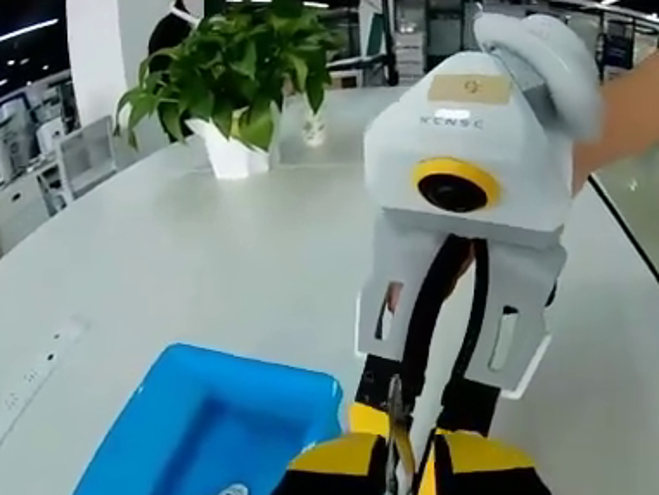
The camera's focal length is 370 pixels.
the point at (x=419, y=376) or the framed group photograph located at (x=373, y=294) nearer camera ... Framed group photograph not visible
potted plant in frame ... Yes
